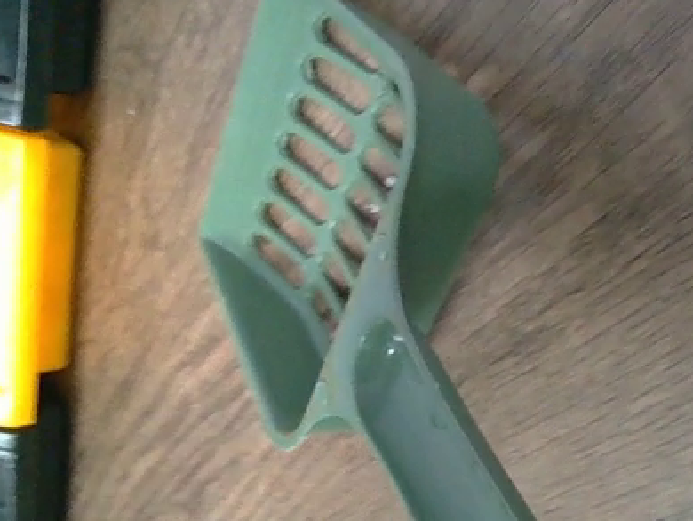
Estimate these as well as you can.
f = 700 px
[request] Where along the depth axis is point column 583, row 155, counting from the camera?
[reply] 5 inches
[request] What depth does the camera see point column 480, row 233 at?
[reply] 6 inches
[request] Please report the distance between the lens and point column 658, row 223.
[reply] 5 inches
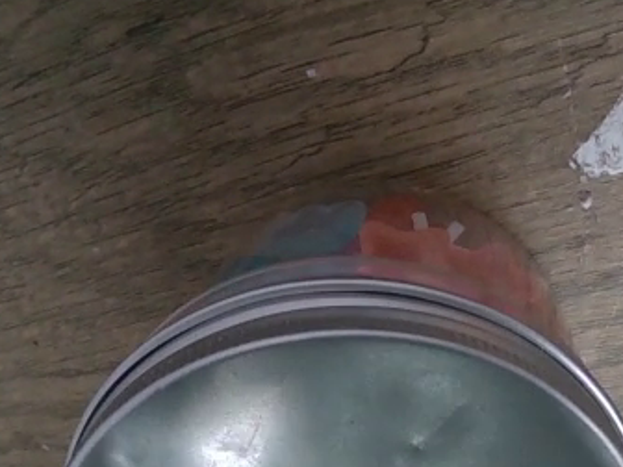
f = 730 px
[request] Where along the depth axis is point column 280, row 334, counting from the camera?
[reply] 3 inches
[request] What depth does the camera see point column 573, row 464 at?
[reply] 3 inches
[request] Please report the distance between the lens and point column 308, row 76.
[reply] 6 inches
